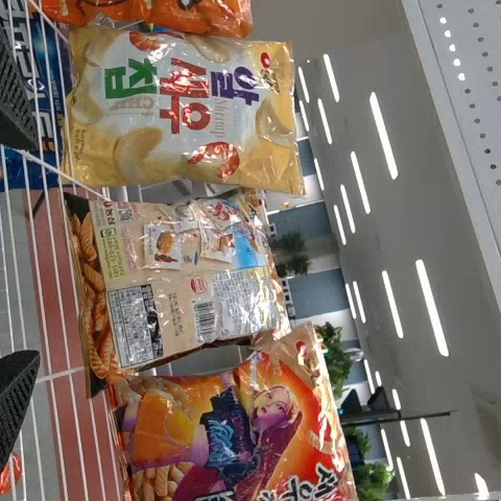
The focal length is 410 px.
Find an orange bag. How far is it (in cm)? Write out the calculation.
Location: (224, 18)
Edge pixels: (55, 18), (251, 18)
Size in pixels = 251 - 55 = 196 px
True size: about 19.3 cm
Distance = focal length * true size / size in pixels = 410 * 19.3 / 196 = 40.4 cm
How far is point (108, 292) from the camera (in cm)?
32.0
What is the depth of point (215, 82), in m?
0.398
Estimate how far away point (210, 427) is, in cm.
32.7
